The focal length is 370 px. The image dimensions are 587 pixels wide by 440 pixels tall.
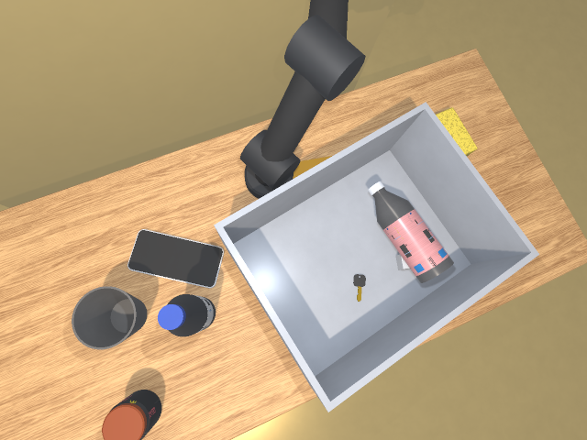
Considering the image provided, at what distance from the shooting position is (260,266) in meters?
0.70

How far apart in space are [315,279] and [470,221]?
0.30 metres

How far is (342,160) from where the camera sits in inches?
23.87

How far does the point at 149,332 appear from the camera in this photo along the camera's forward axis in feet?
2.15

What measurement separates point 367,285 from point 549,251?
0.39 metres

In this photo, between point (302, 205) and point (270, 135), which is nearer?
point (270, 135)

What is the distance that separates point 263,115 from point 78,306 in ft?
3.40

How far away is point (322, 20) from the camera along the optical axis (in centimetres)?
46.1

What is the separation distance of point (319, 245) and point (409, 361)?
999 mm

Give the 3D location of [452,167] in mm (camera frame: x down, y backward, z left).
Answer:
(-89, -633, -270)

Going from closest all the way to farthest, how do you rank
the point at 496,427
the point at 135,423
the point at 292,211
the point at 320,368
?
the point at 135,423 < the point at 320,368 < the point at 292,211 < the point at 496,427

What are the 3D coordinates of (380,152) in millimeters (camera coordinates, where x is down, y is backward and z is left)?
(-134, -740, -172)

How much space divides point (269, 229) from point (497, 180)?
19.51 inches

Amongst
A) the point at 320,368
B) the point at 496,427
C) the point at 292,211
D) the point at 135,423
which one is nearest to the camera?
the point at 135,423

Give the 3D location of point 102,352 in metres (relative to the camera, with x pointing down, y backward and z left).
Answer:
(0.228, -0.641, 0.329)

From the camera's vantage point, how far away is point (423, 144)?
670 millimetres

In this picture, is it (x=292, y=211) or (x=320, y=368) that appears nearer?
(x=320, y=368)

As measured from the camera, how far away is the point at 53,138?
1044mm

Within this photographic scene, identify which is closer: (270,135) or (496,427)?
(270,135)

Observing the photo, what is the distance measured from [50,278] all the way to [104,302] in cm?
12.9

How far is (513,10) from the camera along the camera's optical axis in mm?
1920

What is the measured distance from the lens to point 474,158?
31.39 inches

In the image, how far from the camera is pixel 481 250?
27.07 inches
